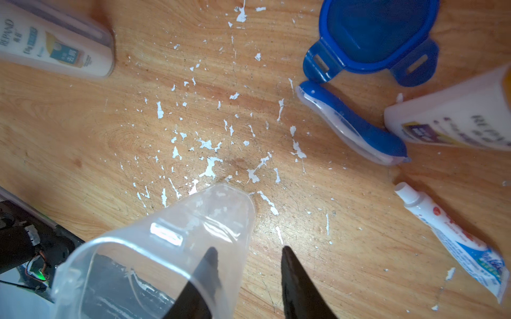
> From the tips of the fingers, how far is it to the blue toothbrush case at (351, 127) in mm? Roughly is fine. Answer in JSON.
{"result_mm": 128}
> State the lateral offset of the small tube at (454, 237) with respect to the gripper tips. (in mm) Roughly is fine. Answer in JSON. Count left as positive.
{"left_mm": -157}
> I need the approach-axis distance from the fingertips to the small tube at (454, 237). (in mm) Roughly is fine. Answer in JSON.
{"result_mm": 36}
